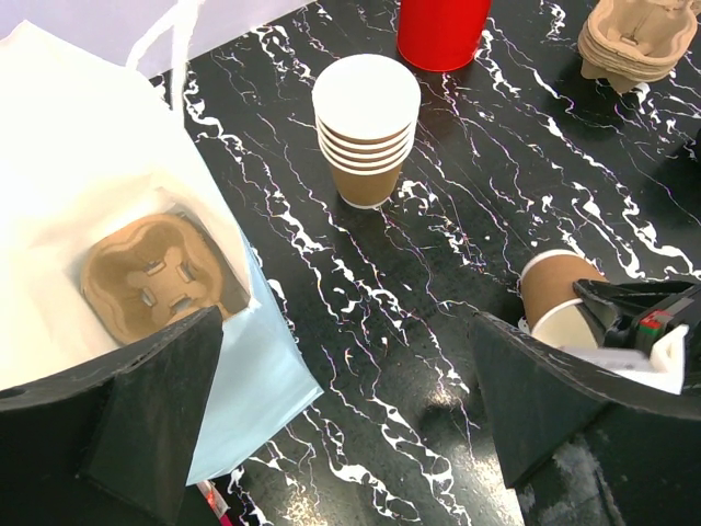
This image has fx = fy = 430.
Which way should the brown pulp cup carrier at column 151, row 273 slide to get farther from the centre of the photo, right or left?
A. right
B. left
B
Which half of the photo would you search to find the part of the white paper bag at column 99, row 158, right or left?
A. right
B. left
B
